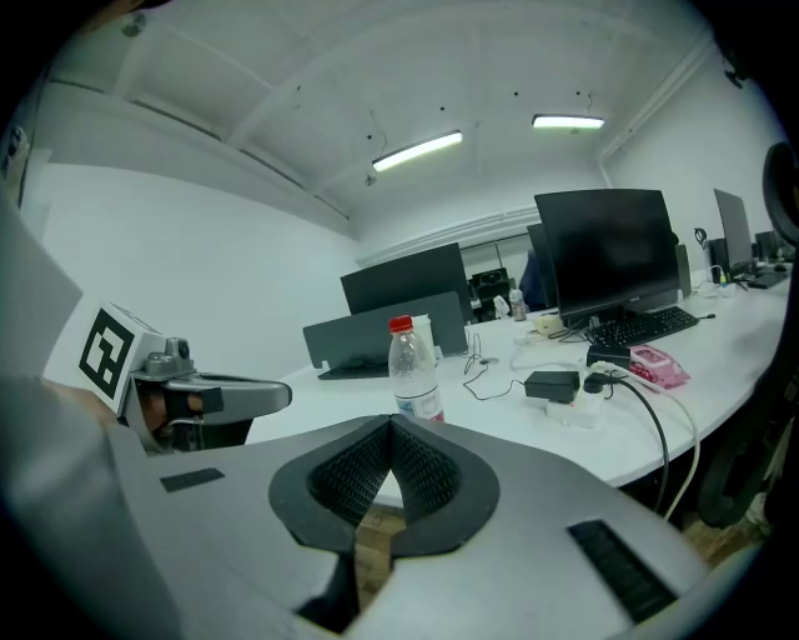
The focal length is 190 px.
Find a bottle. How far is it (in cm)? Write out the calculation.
Position in the image: (415, 366)
Edges: (390, 373), (435, 365)
Apparent size = √((435 - 390)² + (373 - 365)²) = 46 px
Actual size ≈ 6.1 cm
Depth = focal length · actual size / apparent size = 190 · 6.1 / 46 = 25.2 cm
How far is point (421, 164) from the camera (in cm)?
261.1
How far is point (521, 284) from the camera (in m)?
1.183
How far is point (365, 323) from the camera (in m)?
0.813
